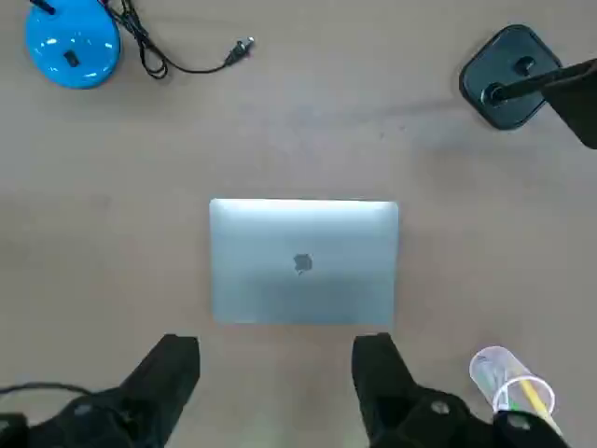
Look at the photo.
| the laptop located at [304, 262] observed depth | 0.595 meters |
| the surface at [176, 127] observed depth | 0.571 meters |
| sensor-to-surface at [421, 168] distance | 0.574 meters |
